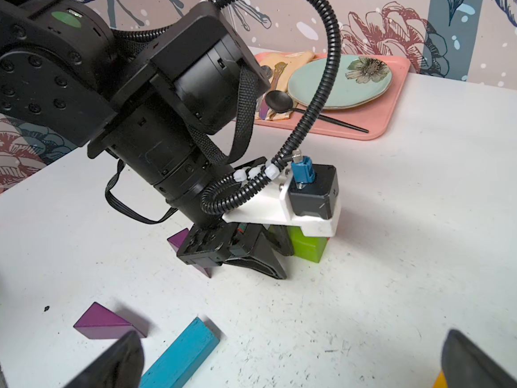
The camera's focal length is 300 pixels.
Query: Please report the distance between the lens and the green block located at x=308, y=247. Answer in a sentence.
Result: It's roughly 320 mm from the lens.
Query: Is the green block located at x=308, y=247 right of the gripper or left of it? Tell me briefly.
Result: Easy: right.
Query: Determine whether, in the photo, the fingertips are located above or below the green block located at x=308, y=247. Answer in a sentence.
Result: In the photo, the fingertips are below the green block located at x=308, y=247.
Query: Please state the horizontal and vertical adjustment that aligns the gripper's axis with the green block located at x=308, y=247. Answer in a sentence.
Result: It's 15 mm right and 120 mm down.
